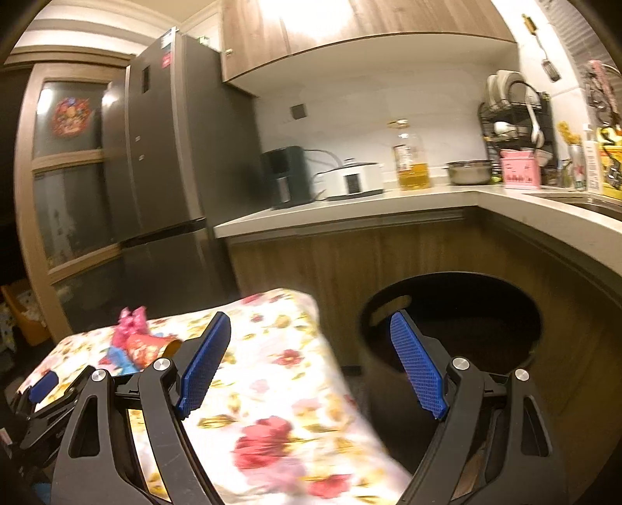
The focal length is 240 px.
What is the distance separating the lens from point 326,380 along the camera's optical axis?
273 millimetres

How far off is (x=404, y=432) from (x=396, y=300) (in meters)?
0.20

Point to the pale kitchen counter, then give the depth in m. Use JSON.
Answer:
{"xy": [350, 209], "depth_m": 0.779}

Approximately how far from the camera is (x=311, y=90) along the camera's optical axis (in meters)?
1.19

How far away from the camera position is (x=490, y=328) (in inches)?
10.60

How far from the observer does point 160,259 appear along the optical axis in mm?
953

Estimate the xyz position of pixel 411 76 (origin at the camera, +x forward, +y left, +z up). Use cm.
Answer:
(100.0, -57.9, 101.2)

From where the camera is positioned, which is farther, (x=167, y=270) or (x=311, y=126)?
(x=311, y=126)

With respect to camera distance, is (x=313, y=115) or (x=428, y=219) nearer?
(x=428, y=219)

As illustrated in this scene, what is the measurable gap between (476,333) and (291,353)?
29.2cm

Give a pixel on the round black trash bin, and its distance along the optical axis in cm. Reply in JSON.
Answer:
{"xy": [451, 322], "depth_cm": 32.7}

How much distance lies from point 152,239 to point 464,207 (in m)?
1.28

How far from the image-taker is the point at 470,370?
0.205 feet

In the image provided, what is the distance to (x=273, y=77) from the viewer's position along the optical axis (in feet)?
3.44

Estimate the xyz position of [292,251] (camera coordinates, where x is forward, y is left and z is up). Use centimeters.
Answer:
(90.1, 6.4, 0.8)

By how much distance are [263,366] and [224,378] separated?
62 millimetres

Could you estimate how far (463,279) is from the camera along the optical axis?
1.010 feet

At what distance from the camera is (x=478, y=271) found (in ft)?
2.34
